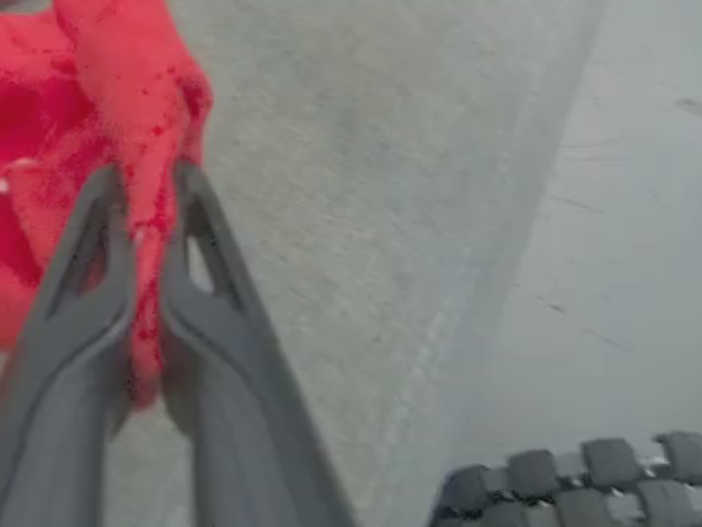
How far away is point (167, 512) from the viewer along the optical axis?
170 millimetres

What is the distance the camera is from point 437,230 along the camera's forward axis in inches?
9.23

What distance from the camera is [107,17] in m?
0.142

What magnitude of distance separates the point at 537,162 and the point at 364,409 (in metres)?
0.107

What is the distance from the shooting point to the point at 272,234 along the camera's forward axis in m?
0.211

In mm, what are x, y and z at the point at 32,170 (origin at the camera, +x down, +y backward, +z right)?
(-16, -141, -57)

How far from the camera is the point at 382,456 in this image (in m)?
0.199

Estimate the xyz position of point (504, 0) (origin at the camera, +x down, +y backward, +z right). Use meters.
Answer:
(-0.091, -0.293, 0.052)

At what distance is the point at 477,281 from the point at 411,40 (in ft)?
0.273

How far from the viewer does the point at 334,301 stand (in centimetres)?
21.0

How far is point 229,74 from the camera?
0.746 ft

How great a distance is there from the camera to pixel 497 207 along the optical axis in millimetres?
247

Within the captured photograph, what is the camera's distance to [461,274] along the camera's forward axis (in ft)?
0.756

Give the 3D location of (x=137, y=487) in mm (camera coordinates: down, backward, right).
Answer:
(46, -168, -43)

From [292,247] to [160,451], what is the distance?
0.063m
